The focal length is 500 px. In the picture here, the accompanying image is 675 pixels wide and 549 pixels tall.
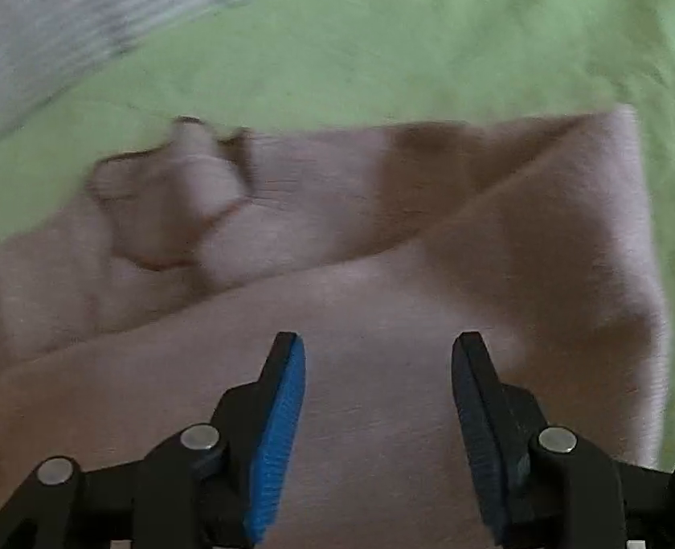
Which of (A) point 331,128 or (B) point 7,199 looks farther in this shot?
(B) point 7,199

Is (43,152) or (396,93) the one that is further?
(43,152)

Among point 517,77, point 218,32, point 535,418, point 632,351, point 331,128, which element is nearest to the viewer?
point 535,418

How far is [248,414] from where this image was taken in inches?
3.61

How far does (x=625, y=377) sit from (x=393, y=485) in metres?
0.084

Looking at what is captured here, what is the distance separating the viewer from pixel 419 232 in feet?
0.666

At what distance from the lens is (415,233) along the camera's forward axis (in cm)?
20.4

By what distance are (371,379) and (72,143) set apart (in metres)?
0.303

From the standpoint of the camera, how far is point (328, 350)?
18.3 cm

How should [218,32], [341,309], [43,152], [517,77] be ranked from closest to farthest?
[341,309] < [517,77] < [218,32] < [43,152]

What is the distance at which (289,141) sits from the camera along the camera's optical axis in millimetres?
239

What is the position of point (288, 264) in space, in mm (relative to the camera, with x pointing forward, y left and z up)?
(218, 22, 4)

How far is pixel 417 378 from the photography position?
0.170 metres

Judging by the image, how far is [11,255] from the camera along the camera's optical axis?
29.8 centimetres

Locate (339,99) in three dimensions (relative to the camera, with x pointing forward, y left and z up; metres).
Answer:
(0.254, 0.000, 0.094)

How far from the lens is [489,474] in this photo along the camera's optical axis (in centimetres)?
8.0

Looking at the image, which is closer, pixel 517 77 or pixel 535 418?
pixel 535 418

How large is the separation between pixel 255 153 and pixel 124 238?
0.345 ft

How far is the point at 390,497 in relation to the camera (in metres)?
0.156

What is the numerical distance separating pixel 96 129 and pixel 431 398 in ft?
0.999

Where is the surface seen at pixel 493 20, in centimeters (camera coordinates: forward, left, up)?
(22.5, -8.1, 13.3)

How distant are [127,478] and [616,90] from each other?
23.5cm

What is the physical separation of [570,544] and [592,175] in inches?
5.07
